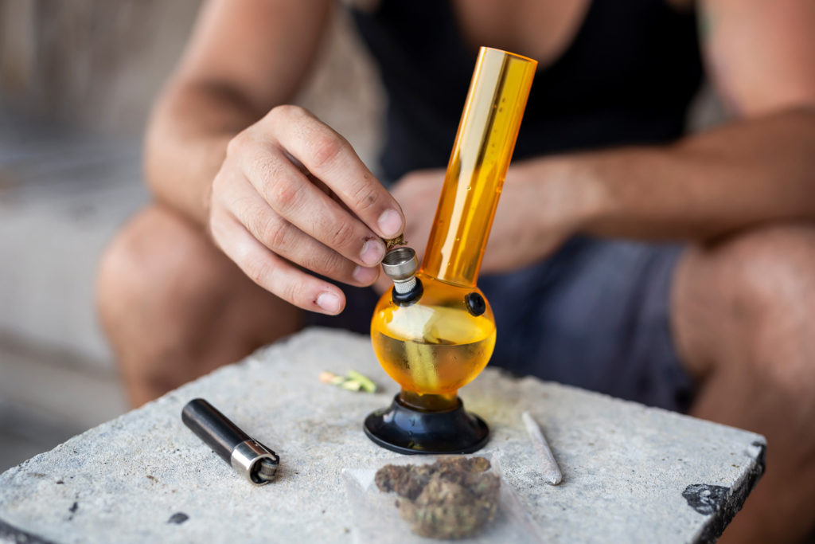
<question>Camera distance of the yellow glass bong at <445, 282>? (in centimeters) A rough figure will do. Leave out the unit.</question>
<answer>56</answer>
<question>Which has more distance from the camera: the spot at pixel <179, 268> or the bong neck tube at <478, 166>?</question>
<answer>spot at pixel <179, 268></answer>
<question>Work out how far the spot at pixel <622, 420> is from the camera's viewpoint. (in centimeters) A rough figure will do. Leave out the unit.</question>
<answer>61</answer>
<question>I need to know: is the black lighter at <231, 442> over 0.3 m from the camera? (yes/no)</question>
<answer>yes</answer>
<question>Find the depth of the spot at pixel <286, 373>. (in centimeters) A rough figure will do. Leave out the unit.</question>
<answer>65</answer>
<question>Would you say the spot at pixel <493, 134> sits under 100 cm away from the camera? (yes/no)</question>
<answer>yes</answer>
